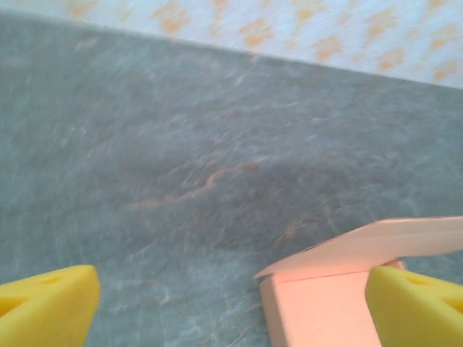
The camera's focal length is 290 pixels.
Is the paper box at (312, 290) on the gripper's right or left side? Reply in plain English.
Easy: right.
Which vertical way does the arm shift, in its camera's picture, to aim straight at the paper box? Reply in plain English.
It's down.
I need the approach-axis distance from the fingertips to the paper box. Report lengths in millimeters. Reply in plain English.
About 152 mm, forward only.
